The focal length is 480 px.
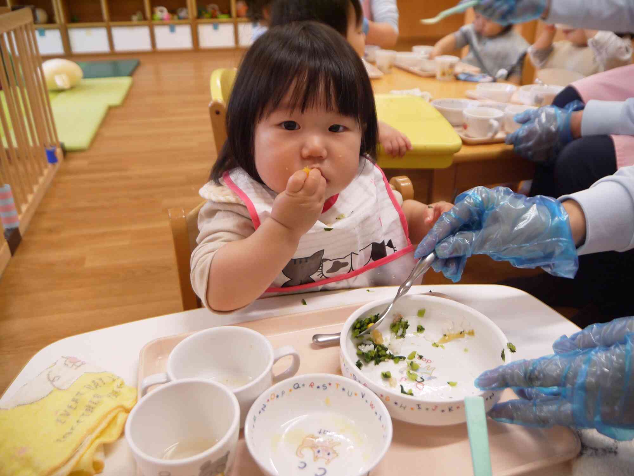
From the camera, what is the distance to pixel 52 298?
69.7 inches

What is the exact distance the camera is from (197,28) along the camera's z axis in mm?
5461

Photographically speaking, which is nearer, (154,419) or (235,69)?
(154,419)

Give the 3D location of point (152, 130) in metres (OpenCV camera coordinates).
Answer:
(-1.17, -0.76, 3.41)

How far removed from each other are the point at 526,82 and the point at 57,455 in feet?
8.87

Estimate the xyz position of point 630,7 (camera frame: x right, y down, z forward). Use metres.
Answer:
(0.87, -0.64, 1.33)

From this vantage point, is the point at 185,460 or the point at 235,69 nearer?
the point at 185,460

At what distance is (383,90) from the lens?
178cm

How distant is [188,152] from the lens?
3.09 meters

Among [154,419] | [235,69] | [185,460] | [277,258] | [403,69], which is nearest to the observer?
[185,460]

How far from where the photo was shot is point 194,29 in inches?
215

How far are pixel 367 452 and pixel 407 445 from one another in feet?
0.16

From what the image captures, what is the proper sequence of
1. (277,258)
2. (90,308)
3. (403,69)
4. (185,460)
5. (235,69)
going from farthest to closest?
(403,69) > (90,308) > (235,69) > (277,258) > (185,460)

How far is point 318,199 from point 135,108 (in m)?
3.61

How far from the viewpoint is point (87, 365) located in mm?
580

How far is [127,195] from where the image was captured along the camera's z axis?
2551 mm

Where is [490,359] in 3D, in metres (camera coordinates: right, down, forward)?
(0.21, 0.15, 0.59)

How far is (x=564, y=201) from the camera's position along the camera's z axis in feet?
2.63

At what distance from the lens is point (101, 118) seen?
11.7 feet

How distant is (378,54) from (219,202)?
1546 millimetres

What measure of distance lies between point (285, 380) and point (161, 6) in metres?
5.94

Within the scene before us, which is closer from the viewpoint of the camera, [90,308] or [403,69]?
[90,308]

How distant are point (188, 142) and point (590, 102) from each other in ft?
8.33
